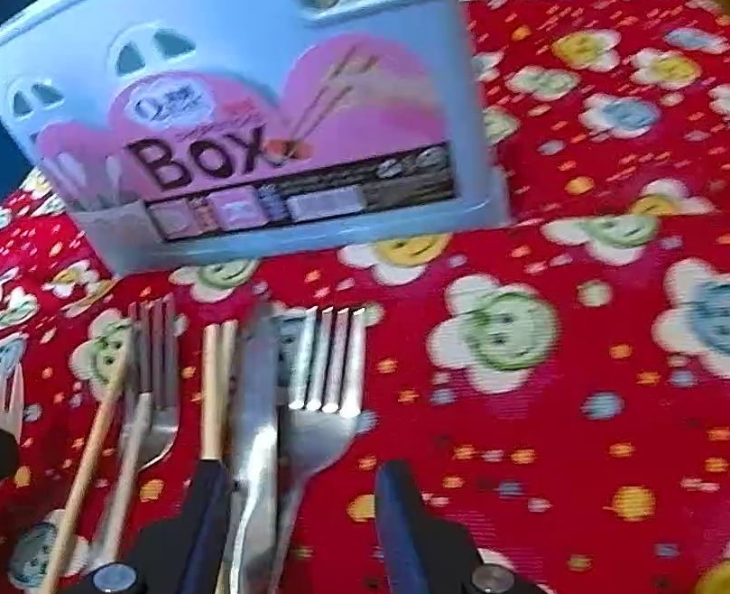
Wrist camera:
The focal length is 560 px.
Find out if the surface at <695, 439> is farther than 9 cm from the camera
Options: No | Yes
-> Yes
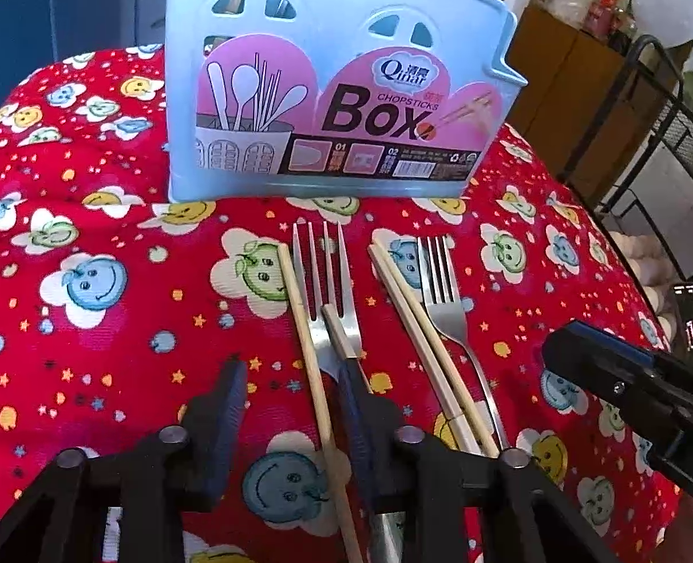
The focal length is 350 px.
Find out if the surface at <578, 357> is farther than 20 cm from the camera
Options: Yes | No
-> No
